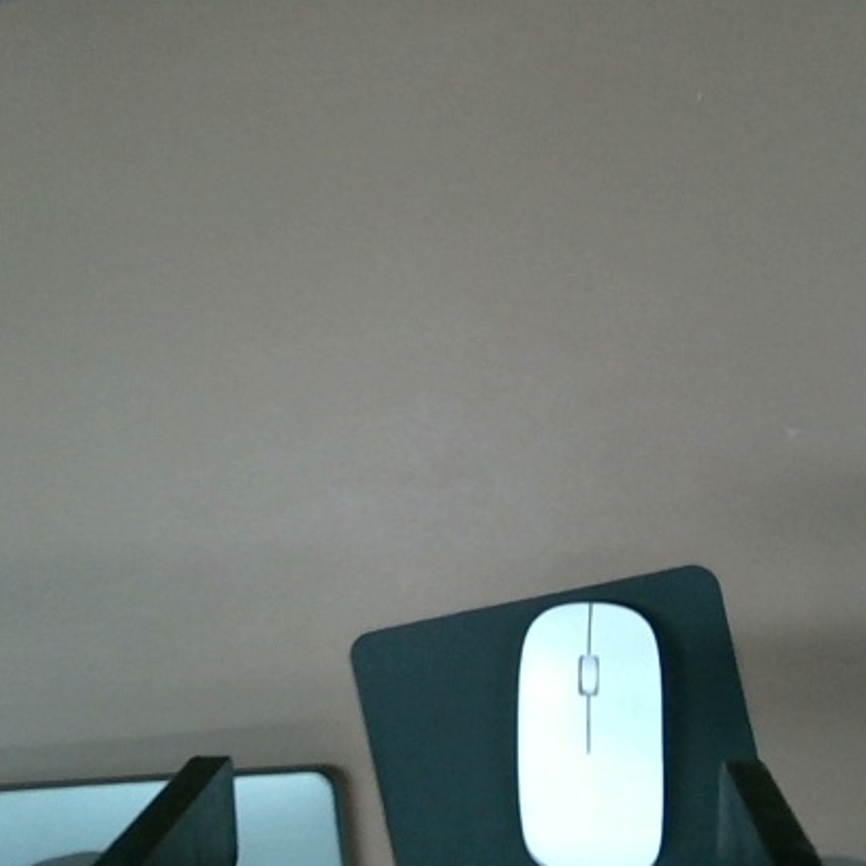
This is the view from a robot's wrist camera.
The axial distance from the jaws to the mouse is 0.16 m.
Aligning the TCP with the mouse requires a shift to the right.
